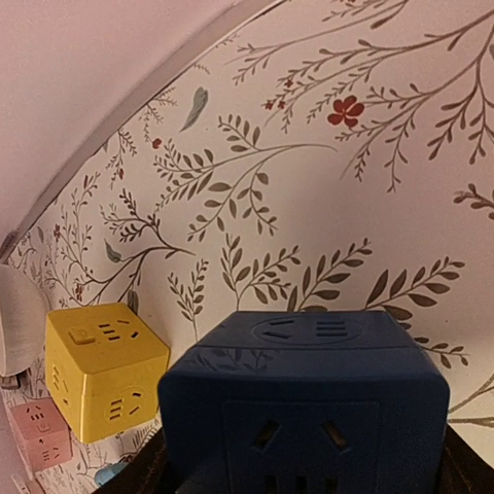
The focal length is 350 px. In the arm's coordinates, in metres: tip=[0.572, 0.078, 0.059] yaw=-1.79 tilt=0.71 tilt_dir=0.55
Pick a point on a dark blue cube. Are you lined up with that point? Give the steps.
Dark blue cube: at (284, 403)
Spot straight below the gripper: (303, 424)
Gap right in the picture ≈ 0.014 m (as if seen from straight overhead; perspective puts the point's pixel left of the landing spot)
Gap up in the picture ≈ 0.021 m
Picture right, in the arm's axes = (cos(yaw), sin(yaw)) = (cos(-1.79), sin(-1.79)) = (-0.217, -0.976)
Picture up, in the arm's axes = (-sin(yaw), cos(yaw)) = (0.976, -0.217)
Move = gap right × picture right + gap up × picture up = 0.014 × (-0.217, -0.976) + 0.021 × (0.976, -0.217) = (0.017, -0.018) m
New position = tip + move = (0.572, 0.078) + (0.017, -0.018) = (0.589, 0.060) m
Length of the move = √(0.017² + (-0.018)²) = 0.025 m
Lined up (within 0.02 m)? 0.025 ≥ 0.02, so no
